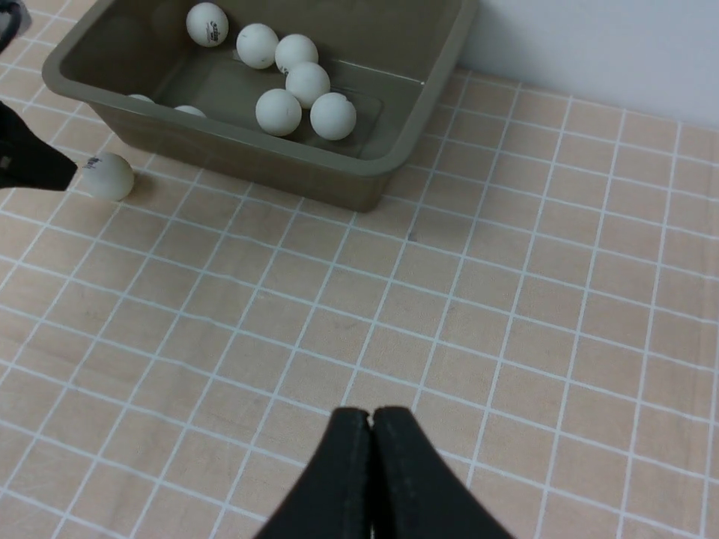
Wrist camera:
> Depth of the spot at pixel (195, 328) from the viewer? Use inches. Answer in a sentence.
Looking through the camera, the spot at pixel (195, 328) is about 19.9 in away.
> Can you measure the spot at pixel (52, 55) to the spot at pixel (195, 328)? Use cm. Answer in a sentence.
As the crow flies, the spot at pixel (52, 55) to the spot at pixel (195, 328) is 25.0 cm.
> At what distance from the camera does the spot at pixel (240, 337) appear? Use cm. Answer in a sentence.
The range from the camera to the spot at pixel (240, 337) is 50.2 cm.
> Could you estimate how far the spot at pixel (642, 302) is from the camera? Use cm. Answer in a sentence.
The spot at pixel (642, 302) has a depth from the camera of 51.2 cm.
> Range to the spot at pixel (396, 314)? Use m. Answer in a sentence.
The camera sees the spot at pixel (396, 314) at a depth of 0.510 m.
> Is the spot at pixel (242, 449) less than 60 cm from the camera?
yes
